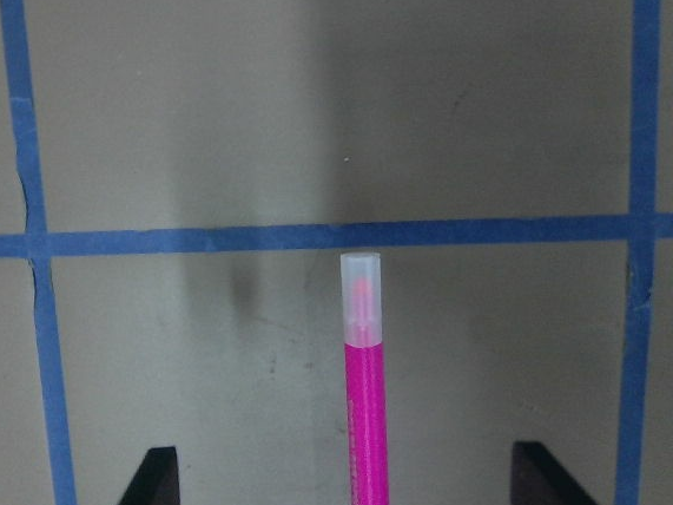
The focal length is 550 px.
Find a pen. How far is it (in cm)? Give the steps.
Position in the image: (360, 267)
Edges: (346, 397), (383, 396)
Span in pixels = √((383 - 346)² + (397 - 396)²) = 37 px
Actual span ≈ 1.4 cm
Distance = focal length × actual span / span in pixels = 550 × 1.4 / 37 = 20.8 cm
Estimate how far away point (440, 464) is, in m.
0.22
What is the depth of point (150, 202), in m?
0.21
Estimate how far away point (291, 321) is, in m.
0.22
